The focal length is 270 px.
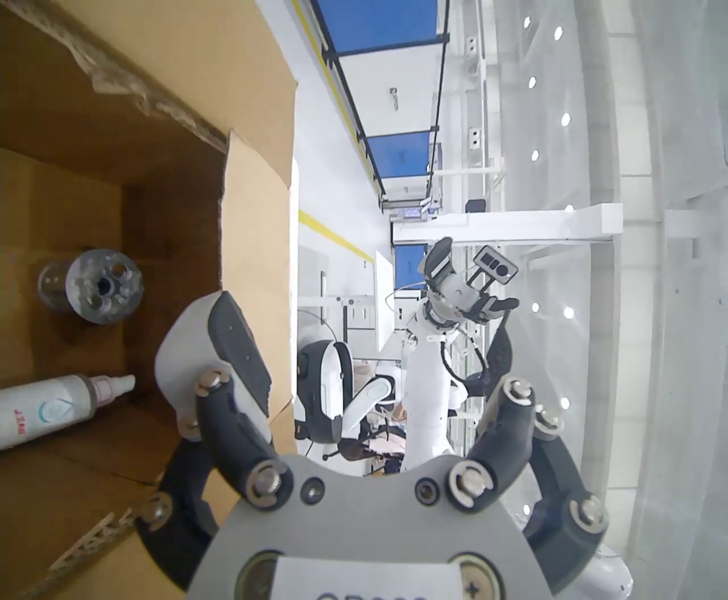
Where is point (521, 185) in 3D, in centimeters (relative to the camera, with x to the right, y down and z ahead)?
(295.1, -226.3, 522.2)

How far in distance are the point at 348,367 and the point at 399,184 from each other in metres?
4.110

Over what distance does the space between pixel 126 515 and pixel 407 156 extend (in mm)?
4777

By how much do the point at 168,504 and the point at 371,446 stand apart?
2826 mm

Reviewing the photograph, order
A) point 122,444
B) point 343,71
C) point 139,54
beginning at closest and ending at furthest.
1. point 139,54
2. point 122,444
3. point 343,71

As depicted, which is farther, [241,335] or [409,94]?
[409,94]

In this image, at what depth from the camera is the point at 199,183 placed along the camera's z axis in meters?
0.248

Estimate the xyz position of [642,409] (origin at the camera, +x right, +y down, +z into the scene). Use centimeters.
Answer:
(429.8, 173.6, 397.7)

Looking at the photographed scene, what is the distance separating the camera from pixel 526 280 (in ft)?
19.031

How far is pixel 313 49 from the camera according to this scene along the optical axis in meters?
2.271

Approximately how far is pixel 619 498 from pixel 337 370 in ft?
18.678

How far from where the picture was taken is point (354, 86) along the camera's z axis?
9.539ft

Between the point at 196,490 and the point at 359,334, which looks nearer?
the point at 196,490

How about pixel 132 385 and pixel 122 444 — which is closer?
pixel 122 444

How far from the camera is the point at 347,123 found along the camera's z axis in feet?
10.873

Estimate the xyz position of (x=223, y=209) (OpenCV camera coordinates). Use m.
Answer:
(-0.099, -0.062, 0.179)

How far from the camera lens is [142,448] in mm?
189

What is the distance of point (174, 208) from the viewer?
0.960 feet

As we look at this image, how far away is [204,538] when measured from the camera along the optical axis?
65 mm

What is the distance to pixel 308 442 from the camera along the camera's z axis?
215.4cm

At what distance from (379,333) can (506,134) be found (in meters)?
5.439

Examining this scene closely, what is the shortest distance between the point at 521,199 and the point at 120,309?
6285mm

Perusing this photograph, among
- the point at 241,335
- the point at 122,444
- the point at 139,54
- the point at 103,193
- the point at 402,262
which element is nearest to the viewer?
the point at 241,335
